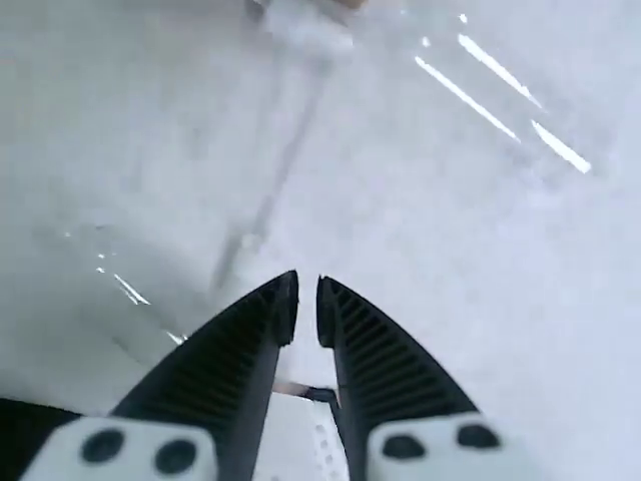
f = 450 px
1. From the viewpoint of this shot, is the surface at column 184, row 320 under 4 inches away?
no
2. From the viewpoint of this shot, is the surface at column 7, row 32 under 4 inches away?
no
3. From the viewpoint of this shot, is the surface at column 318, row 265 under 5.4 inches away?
no
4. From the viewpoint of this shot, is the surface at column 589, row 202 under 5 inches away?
no
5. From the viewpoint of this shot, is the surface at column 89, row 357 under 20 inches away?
yes
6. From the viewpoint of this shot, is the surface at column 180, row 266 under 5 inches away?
no
